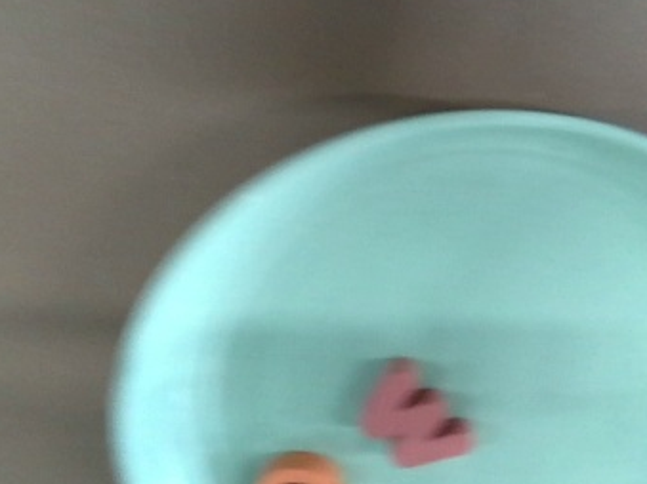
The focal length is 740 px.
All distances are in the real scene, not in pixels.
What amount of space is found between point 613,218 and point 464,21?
0.063m

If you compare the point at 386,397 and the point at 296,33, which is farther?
the point at 386,397

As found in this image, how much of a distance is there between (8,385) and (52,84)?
95mm

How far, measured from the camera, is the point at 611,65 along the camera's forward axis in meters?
0.178

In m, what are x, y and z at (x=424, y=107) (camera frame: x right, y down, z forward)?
(0.026, -0.034, 0.188)

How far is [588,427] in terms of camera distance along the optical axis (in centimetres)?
21.4

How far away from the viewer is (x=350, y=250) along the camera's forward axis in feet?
0.652

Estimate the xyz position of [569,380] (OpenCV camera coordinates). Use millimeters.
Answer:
(72, 41, 208)

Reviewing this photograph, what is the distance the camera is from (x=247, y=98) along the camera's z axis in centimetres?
19.2

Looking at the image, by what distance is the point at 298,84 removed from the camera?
189 millimetres

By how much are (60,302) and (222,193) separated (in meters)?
0.059

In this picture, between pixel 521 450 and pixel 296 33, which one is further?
pixel 521 450

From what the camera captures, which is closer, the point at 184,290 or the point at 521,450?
the point at 184,290

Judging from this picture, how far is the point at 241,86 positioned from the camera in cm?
19.1

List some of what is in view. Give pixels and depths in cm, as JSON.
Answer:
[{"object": "green plate", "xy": [611, 284], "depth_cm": 19.5}]

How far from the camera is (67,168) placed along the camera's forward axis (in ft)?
0.672

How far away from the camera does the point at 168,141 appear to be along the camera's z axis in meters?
0.199
